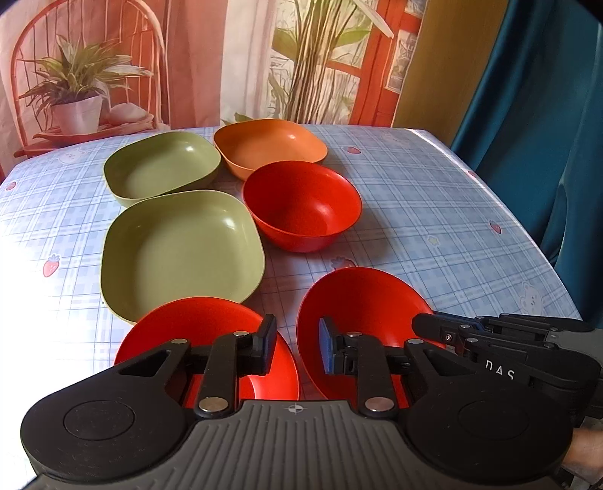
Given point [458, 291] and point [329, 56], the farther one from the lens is point [329, 56].
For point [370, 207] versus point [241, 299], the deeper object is point [370, 207].
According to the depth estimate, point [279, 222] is 0.286 m from the camera.
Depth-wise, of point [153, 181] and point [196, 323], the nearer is point [196, 323].
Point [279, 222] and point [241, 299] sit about 0.107 m from each other.
